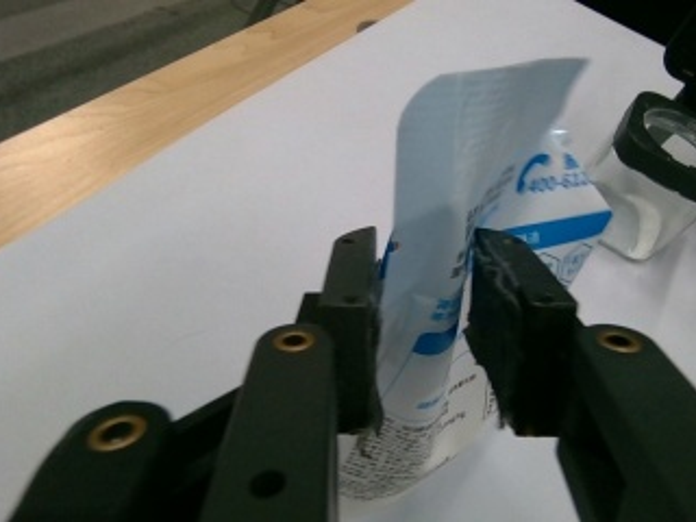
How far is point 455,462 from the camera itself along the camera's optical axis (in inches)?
8.93

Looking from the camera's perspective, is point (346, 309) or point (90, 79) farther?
point (90, 79)

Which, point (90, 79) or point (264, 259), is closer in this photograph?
point (264, 259)

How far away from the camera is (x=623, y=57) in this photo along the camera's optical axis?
0.501 metres

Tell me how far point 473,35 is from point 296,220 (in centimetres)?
31.1

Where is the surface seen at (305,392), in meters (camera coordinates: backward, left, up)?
(-0.062, 0.005, -0.017)

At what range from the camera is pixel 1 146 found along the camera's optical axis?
317mm

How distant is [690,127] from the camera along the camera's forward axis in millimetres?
296

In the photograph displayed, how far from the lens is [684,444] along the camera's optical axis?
0.050 metres

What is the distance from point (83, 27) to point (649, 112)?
5.283 feet

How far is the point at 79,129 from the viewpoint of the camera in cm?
33.6

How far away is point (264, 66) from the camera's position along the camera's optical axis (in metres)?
0.413

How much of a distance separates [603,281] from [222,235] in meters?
0.250

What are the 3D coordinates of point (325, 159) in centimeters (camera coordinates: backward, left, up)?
(-33.2, 1.5, 7.1)

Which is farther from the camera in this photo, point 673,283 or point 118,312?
point 673,283

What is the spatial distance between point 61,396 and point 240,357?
78 millimetres

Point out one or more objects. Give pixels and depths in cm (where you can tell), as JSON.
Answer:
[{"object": "jar", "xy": [668, 164], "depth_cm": 26.2}, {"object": "pouch", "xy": [494, 164]}]

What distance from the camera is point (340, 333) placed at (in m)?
0.079
